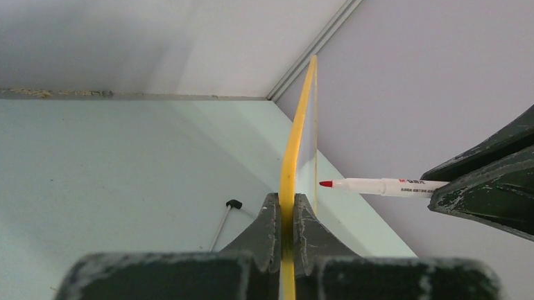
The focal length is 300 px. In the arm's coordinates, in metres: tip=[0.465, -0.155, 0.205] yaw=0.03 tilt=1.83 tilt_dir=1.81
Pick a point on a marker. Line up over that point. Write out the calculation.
Marker: pixel (383, 186)
Where the gripper would land: (290, 200)
Error right in the picture ≈ 0.045 m
Error up in the picture ≈ 0.021 m
Picture right, in the arm's axes = (cos(yaw), sin(yaw)) = (cos(0.03), sin(0.03)) = (1.000, 0.030)
Picture up, in the arm's axes = (-sin(yaw), cos(yaw)) = (-0.030, 1.000)
Move = error right * picture right + error up * picture up = 0.045 * (1.000, 0.030) + 0.021 * (-0.030, 1.000) = (0.044, 0.022) m
Target = tip + move = (0.465, -0.155) + (0.044, 0.022) = (0.509, -0.133) m
Distance to move = sqrt(0.044^2 + 0.022^2) = 0.049 m
Lined up before the move (within 0.02 m)? 0.049 >= 0.02, so no
